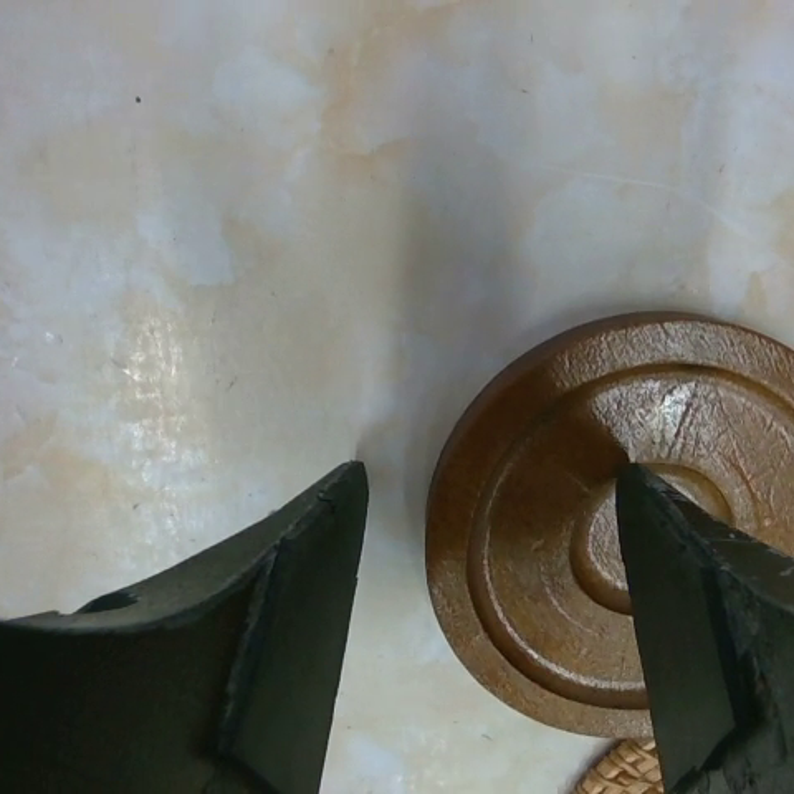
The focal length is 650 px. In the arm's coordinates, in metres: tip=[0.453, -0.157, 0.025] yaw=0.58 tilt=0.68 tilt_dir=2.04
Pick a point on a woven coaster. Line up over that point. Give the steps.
Woven coaster: at (629, 770)
Spot straight below the gripper: (492, 481)
Gap right in the image ≈ 0.037 m
Gap up in the image ≈ -0.088 m
Image right, in the arm's axes = (cos(yaw), sin(yaw)) = (cos(0.58), sin(0.58)) = (0.836, 0.548)
Image up, in the arm's axes = (-sin(yaw), cos(yaw)) = (-0.548, 0.836)
Move = gap right × image right + gap up × image up = 0.037 × (0.836, 0.548) + (-0.088) × (-0.548, 0.836) = (0.079, -0.053) m
Target = tip + move = (0.453, -0.157) + (0.079, -0.053) = (0.532, -0.210) m
Distance to move = √(0.079² + (-0.053)²) = 0.095 m
Already lined up (within 0.02 m)? 0.095 ≥ 0.02, so no
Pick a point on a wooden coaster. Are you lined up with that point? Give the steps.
Wooden coaster: at (705, 401)
Spot straight below the gripper: (492, 481)
Gap right in the image ≈ 0.047 m
Gap up in the image ≈ 0.018 m
Image right, in the arm's axes = (cos(yaw), sin(yaw)) = (cos(0.58), sin(0.58)) = (0.836, 0.548)
Image up, in the arm's axes = (-sin(yaw), cos(yaw)) = (-0.548, 0.836)
Move = gap right × image right + gap up × image up = 0.047 × (0.836, 0.548) + 0.018 × (-0.548, 0.836) = (0.029, 0.041) m
Target = tip + move = (0.453, -0.157) + (0.029, 0.041) = (0.482, -0.116) m
Distance to move = √(0.029² + 0.041²) = 0.050 m
Lined up (within 0.02 m)? 0.050 ≥ 0.02, so no
